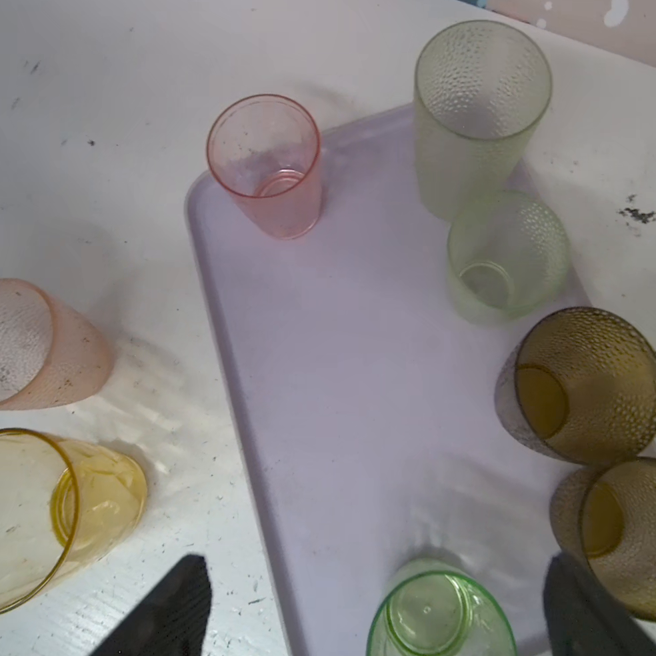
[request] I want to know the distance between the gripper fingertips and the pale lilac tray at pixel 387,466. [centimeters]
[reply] 22.5 centimetres
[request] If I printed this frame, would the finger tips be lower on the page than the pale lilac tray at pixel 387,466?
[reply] yes
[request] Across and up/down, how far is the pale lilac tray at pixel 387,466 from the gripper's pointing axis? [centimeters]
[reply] 0.9 centimetres to the right / 14.0 centimetres down
